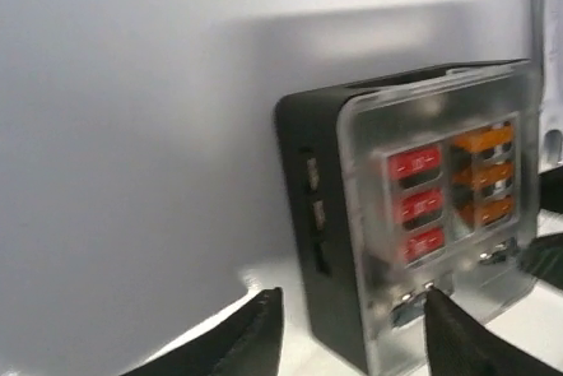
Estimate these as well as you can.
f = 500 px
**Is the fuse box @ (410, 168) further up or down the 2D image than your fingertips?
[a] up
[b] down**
a

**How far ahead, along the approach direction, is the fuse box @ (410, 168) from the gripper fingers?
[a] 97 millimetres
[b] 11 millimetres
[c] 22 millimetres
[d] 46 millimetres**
c

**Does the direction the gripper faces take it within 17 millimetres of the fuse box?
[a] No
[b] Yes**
a

